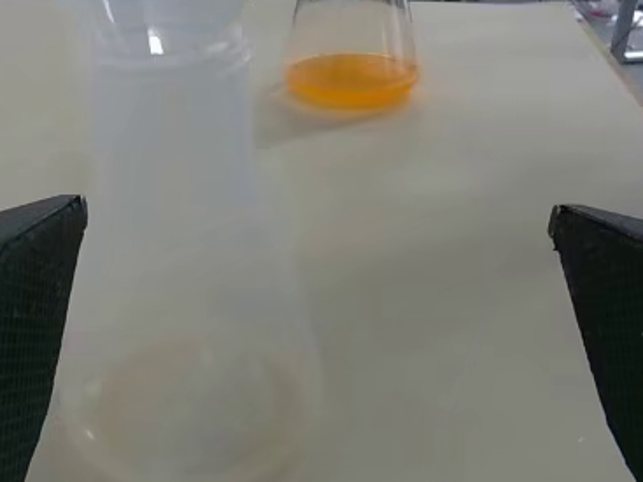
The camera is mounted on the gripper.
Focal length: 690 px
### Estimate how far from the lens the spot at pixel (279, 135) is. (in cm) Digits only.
45.4

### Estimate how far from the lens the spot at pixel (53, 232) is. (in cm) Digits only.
8.6

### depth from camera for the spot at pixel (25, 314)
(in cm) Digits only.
7.6

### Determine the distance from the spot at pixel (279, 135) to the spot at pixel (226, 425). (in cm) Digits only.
26.1

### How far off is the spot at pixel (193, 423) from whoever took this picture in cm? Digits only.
22.7

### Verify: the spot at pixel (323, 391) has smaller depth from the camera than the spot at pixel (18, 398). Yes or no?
no

